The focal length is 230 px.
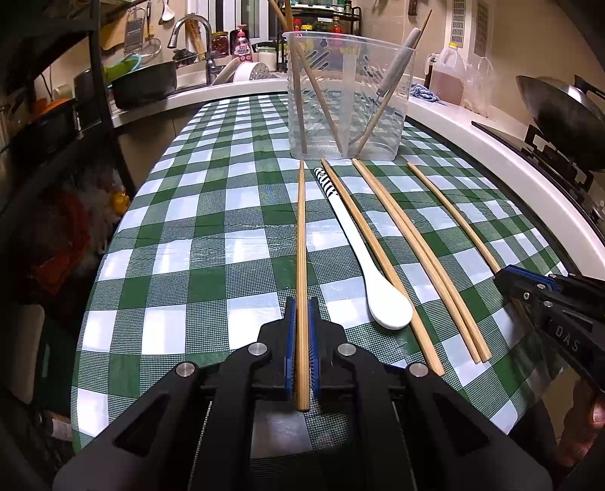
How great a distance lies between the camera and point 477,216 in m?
0.200

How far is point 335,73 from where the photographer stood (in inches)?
7.70

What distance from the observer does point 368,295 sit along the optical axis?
0.426 feet

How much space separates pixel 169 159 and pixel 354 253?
0.954 feet

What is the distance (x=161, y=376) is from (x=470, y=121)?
2.155ft

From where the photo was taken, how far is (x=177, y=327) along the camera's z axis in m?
0.118

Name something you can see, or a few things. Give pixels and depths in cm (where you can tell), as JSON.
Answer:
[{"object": "white spoon", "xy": [362, 260], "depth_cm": 15.0}, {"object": "checked tablecloth", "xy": [212, 234], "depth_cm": 17.2}, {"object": "lone chopstick", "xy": [376, 246], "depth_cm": 16.0}, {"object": "clear tub", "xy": [348, 94]}]

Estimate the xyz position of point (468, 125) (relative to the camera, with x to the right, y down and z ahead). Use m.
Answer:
(0.324, -0.236, 0.325)

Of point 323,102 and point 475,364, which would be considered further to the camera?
point 323,102

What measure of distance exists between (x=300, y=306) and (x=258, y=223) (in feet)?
0.271

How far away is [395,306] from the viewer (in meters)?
0.119

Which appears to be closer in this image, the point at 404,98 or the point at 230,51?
the point at 404,98

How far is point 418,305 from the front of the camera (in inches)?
5.10

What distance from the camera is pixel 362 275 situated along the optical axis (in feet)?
0.487

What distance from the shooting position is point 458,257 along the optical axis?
0.160 m

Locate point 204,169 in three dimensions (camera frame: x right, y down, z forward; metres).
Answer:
(-0.117, -0.091, 0.250)

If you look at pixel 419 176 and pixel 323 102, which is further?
pixel 419 176

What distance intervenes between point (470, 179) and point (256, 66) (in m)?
0.782
